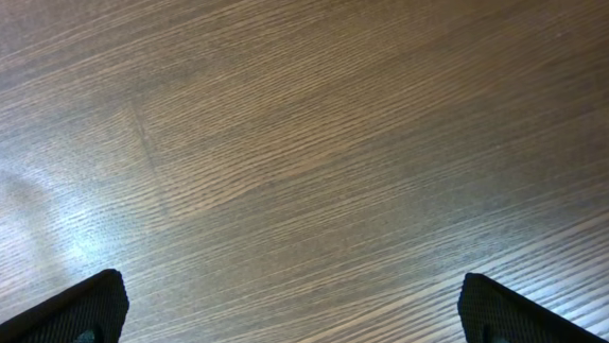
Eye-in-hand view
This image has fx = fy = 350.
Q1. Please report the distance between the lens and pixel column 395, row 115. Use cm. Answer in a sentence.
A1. Along the camera's viewing axis, pixel column 395, row 115 is 26.6 centimetres out.

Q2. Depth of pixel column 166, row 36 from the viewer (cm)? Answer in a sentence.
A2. The estimated depth of pixel column 166, row 36 from the camera is 26.3 centimetres.

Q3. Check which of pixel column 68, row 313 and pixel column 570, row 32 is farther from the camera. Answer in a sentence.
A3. Looking at pixel column 68, row 313 and pixel column 570, row 32, the one further back is pixel column 570, row 32.

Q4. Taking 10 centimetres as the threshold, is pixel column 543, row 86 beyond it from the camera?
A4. yes

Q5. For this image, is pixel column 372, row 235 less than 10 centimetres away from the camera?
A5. no

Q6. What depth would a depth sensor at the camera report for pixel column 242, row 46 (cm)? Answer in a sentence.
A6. Relative to the camera, pixel column 242, row 46 sits at a depth of 26.4 centimetres.

